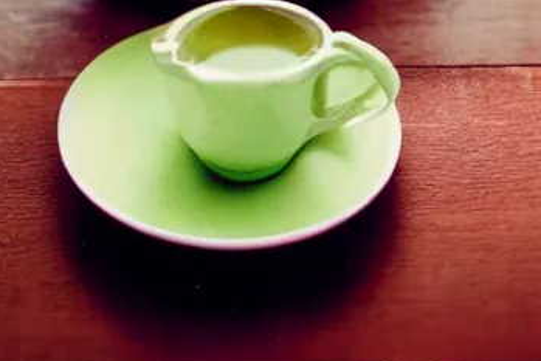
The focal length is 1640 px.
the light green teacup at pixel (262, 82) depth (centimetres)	61.4
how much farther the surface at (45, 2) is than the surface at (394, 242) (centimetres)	15.3
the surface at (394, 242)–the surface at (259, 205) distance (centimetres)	5.3
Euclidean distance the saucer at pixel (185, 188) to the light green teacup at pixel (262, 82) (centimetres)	6.1
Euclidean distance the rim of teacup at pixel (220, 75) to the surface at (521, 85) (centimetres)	16.3
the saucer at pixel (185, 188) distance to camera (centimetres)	64.6
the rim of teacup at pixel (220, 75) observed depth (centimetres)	62.0
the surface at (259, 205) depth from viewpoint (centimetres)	63.5
